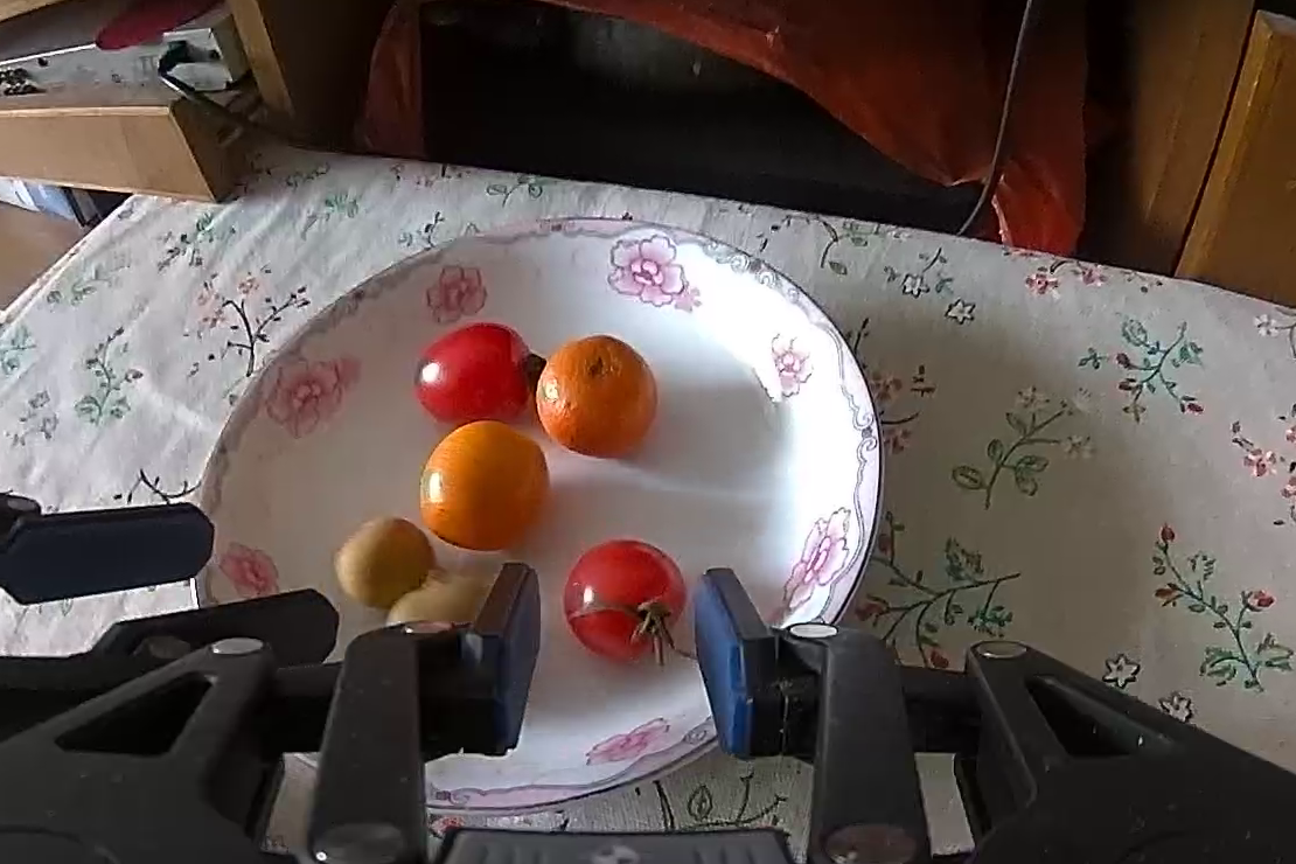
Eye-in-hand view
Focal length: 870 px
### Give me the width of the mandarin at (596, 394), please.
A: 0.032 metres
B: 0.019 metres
A: 0.032 metres

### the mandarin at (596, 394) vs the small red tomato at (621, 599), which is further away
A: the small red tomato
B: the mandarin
B: the mandarin

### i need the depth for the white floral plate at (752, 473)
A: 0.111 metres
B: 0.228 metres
B: 0.228 metres

